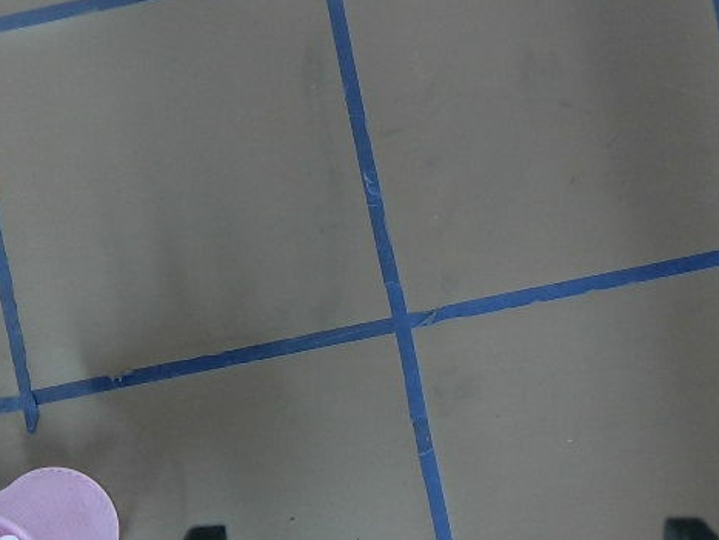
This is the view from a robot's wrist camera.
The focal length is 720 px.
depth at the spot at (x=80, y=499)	0.44m.
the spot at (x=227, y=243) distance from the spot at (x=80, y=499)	0.18m.
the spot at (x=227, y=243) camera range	0.46m.
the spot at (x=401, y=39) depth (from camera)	0.46m.
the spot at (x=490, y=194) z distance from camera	0.45m.
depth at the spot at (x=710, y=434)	0.45m.
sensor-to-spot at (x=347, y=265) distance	0.46m.
